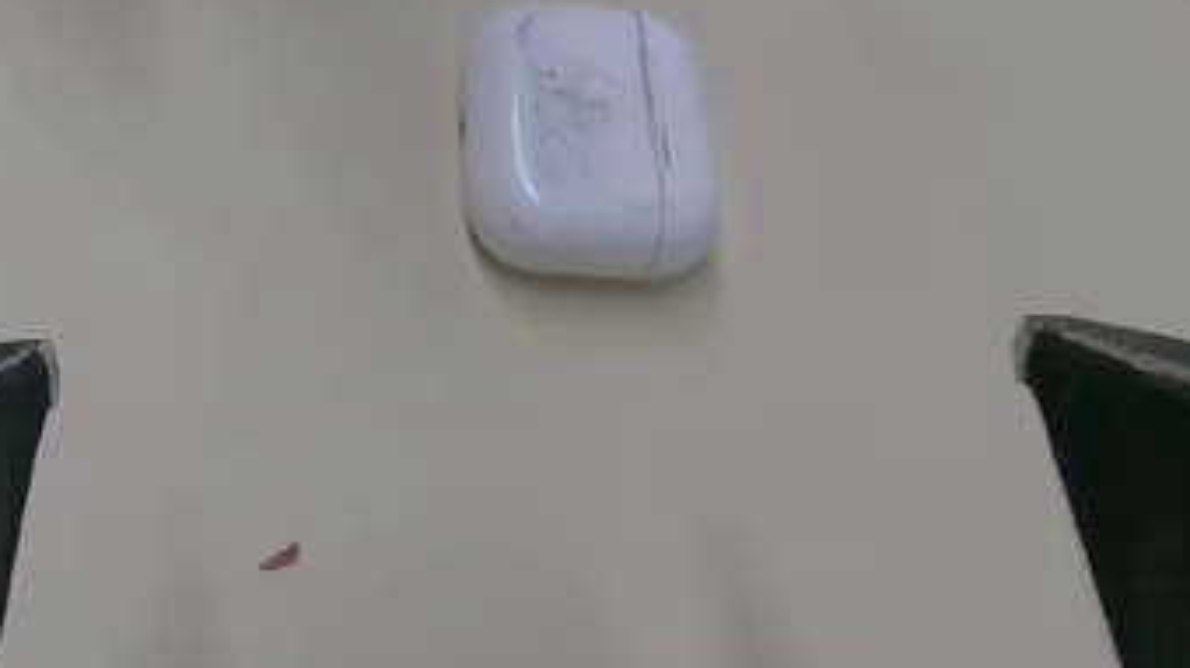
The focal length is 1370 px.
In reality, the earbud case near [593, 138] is 4 centimetres wide.
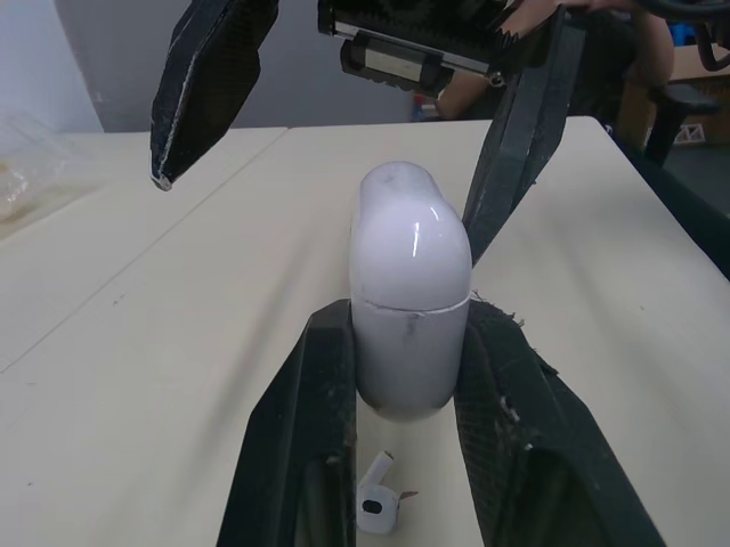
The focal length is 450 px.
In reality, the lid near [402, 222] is 2 centimetres wide.
